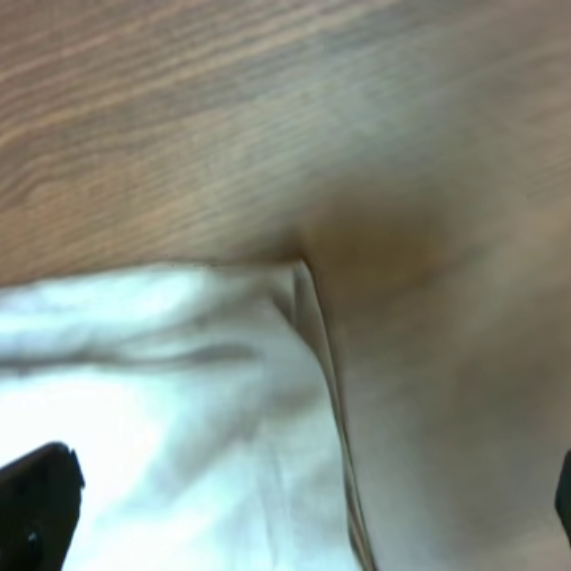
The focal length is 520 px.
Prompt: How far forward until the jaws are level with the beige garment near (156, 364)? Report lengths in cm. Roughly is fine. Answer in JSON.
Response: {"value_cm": 10}

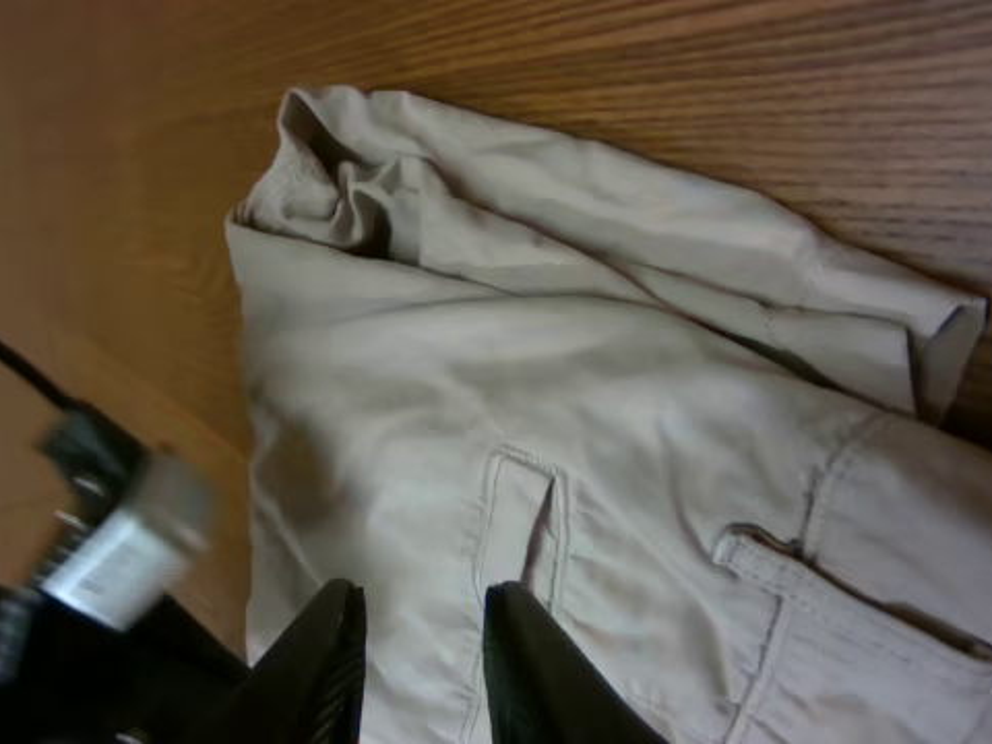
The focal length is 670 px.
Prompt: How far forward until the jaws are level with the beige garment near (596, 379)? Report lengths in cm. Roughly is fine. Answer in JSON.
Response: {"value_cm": 9}

